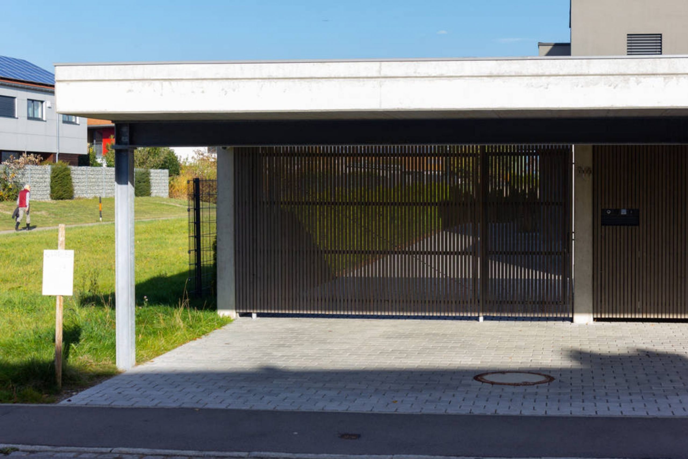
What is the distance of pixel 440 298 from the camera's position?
43.4 ft

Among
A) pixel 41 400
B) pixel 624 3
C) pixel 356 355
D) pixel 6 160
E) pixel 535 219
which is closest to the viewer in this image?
pixel 41 400

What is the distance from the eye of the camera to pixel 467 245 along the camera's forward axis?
42.9 ft

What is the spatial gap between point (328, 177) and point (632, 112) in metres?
5.61

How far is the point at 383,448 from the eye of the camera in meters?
6.61

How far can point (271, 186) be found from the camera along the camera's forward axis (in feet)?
44.5

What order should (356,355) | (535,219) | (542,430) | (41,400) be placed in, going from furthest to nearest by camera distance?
(535,219) > (356,355) > (41,400) > (542,430)

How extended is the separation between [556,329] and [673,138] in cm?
426

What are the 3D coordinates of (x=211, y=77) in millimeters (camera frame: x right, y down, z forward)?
(-1371, -1573, 8984)

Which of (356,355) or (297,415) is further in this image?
(356,355)

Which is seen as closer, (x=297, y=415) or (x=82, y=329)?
(x=297, y=415)

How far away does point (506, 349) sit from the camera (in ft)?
36.3

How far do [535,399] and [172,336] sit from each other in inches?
214

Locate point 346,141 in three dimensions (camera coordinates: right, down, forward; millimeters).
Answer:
(22, -973, 9602)

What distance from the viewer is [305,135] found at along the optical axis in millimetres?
9680

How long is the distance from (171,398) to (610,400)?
4198mm

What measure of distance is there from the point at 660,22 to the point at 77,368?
55.2 ft

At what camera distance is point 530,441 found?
671 centimetres

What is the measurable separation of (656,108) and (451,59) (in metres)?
2.05

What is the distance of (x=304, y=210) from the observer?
44.3ft

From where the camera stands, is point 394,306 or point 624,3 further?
point 624,3

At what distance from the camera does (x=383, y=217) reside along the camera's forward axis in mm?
13344

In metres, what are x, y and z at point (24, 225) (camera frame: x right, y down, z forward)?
(-11.87, -0.14, 32.25)
